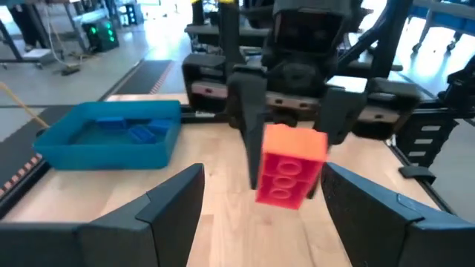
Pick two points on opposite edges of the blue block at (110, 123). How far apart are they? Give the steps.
True size ≈ 7.5 cm
Opposite edges: (96, 123), (126, 123)
Size in pixels = 126 - 96 = 30 px
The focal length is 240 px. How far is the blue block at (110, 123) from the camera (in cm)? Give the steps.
Depth = focal length * true size / size in pixels = 240 * 7.5 / 30 = 60.0 cm
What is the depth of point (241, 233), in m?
0.365
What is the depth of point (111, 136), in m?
0.580
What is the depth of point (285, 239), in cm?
35.4
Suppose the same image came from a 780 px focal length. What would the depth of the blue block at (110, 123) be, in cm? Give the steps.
Depth = focal length * true size / size in pixels = 780 * 7.5 / 30 = 195.0 cm
